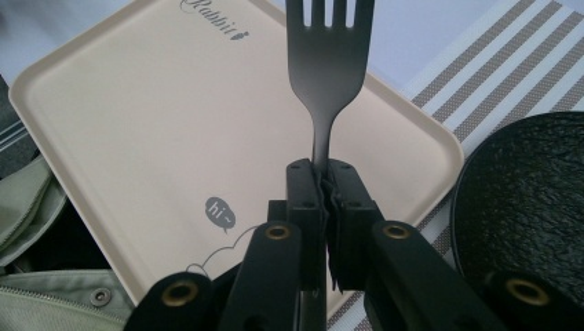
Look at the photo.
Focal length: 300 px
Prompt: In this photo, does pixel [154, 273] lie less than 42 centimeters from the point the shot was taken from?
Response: Yes

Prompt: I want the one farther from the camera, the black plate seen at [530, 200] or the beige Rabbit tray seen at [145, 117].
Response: Farther: the beige Rabbit tray

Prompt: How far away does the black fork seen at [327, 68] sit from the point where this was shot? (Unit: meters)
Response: 0.102 meters or so.

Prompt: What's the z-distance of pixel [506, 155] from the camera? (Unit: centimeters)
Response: Its depth is about 22.8 centimeters.

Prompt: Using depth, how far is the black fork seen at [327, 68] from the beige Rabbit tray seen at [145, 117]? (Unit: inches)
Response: Estimated: 9.6 inches.

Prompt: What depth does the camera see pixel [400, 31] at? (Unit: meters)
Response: Its depth is about 0.307 meters.

